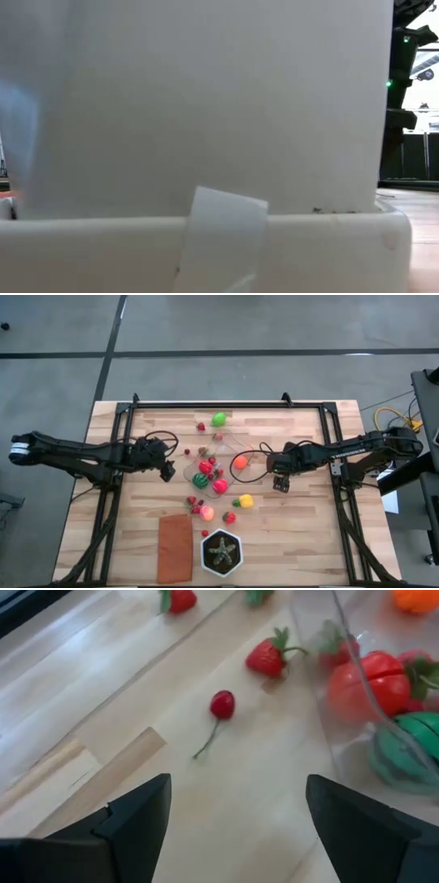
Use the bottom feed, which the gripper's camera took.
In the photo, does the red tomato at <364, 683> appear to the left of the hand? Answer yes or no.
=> No
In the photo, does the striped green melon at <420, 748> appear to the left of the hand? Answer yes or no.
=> No
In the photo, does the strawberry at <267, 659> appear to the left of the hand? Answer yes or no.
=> No
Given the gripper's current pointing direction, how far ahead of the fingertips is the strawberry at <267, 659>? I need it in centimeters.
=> Approx. 13.8 cm
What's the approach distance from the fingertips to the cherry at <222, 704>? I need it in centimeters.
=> Approx. 11.9 cm
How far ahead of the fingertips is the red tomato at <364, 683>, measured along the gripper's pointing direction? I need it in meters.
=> Approx. 0.089 m
